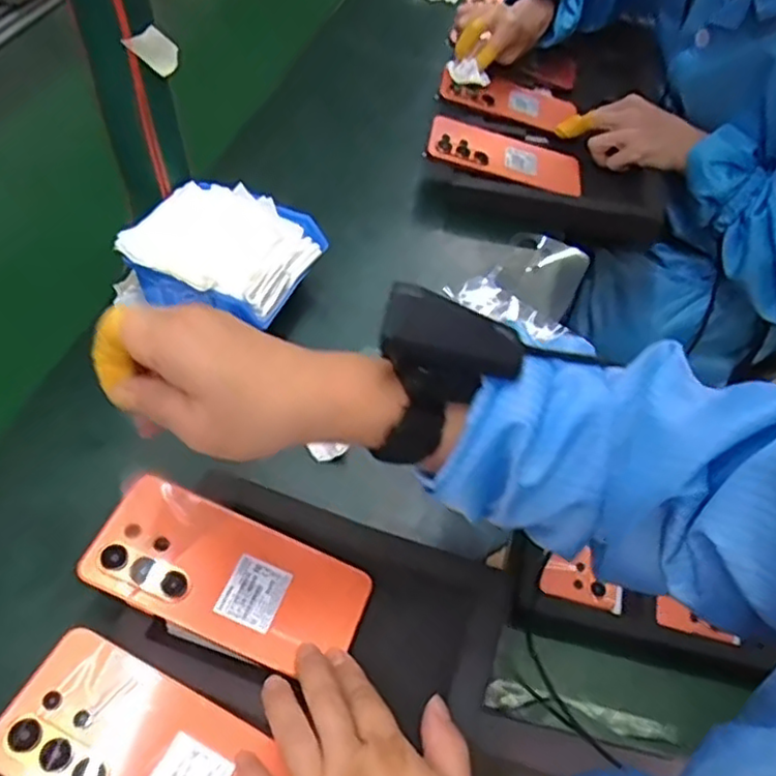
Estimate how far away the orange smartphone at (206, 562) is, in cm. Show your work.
Edge pixels: (105, 523), (353, 639)
Physical size parallel to the image plane ≈ 17.0 cm
Apparent size = √((353 − 105)² + (639 − 523)²) = 274 px
Focal length ≈ 690 px
Distance from the camera = focal length × physical size / apparent size = 690 × 17.0 / 274 = 42.8 cm
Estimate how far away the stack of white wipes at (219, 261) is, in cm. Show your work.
Edge pixels: (119, 232), (305, 273)
Physical size parallel to the image plane ≈ 16.5 cm
Apparent size = √((305 − 119)² + (273 − 232)²) = 190 px
Distance from the camera = focal length × physical size / apparent size = 690 × 16.5 / 190 = 59.9 cm
